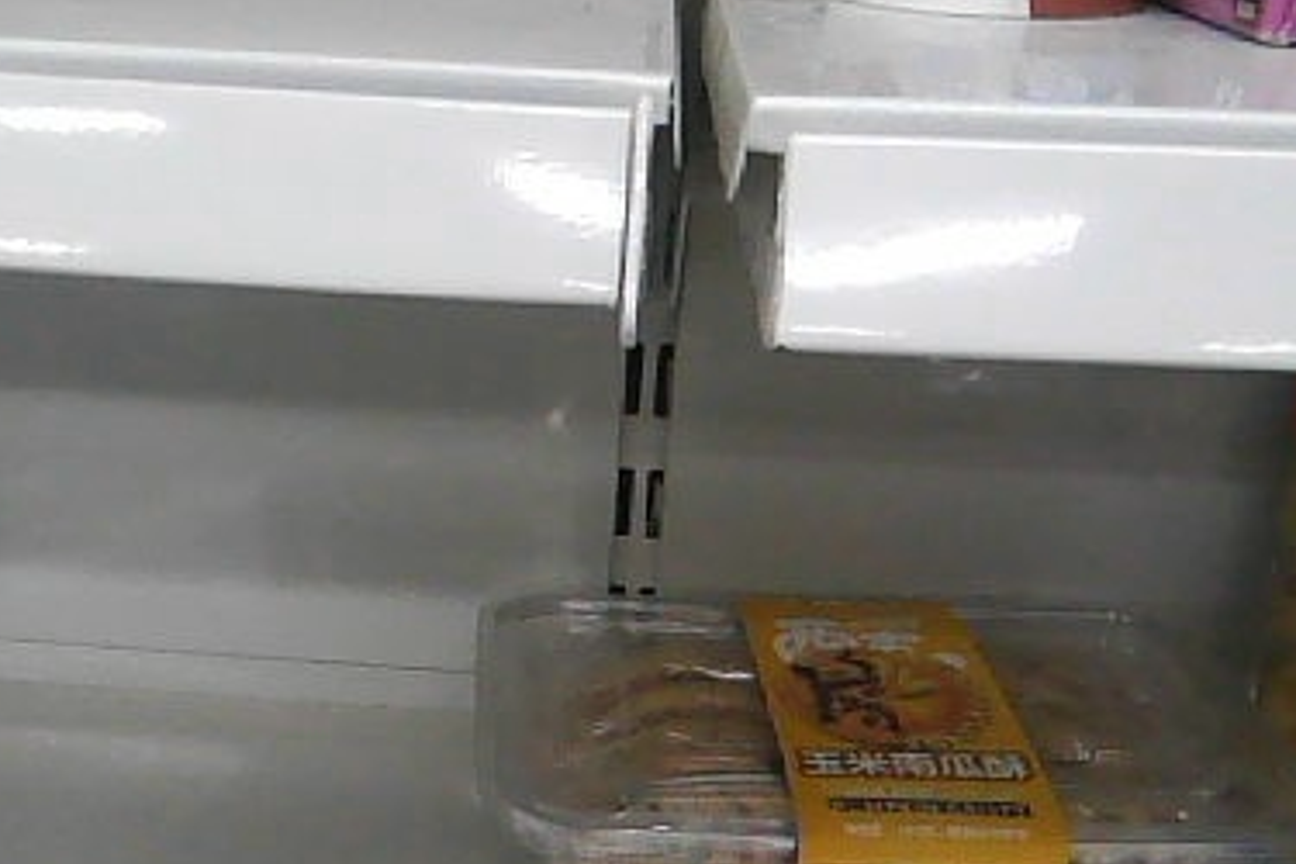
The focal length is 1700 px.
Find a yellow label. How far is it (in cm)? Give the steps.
Pixel: (934, 824)
Edges: (800, 830), (1062, 814)
Size in pixels = √((1062 - 800)² + (830 - 814)²) = 262 px
True size ≈ 7.2 cm
Depth = focal length · true size / size in pixels = 1700 · 7.2 / 262 = 46.7 cm
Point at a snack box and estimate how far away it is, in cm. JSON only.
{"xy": [634, 768], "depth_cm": 48.8}
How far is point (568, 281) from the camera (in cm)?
25.3
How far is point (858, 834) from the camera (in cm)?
45.2
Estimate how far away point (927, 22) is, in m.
0.327
